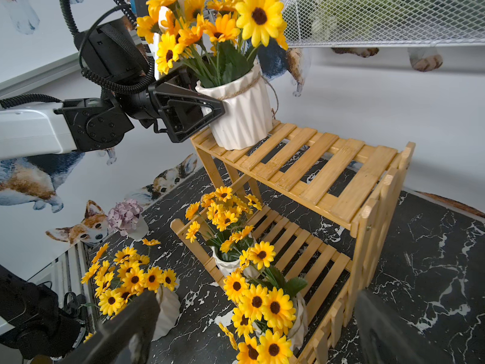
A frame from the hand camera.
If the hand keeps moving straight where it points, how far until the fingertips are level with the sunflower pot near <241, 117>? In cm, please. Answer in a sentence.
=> The axial distance from the jaws to the sunflower pot near <241, 117> is 19.9 cm.
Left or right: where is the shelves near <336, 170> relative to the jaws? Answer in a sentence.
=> To grasp the shelves near <336, 170>, the jaws have to slide right.
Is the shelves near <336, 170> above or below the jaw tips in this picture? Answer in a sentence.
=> In the picture, the shelves near <336, 170> is above the jaw tips.
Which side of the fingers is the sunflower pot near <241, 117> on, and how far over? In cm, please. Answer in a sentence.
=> The lateral offset of the sunflower pot near <241, 117> from the gripper fingertips is 2.1 cm to the left.
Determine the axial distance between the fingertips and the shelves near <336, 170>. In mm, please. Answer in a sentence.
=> In the pointing direction, the distance still to close between the jaws and the shelves near <336, 170> is 127 mm.
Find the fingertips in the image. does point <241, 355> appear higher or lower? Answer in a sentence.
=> Point <241, 355> is lower in the image.
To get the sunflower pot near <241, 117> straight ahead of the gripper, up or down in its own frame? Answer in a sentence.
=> In the gripper frame, the vertical direction toward the sunflower pot near <241, 117> is up.
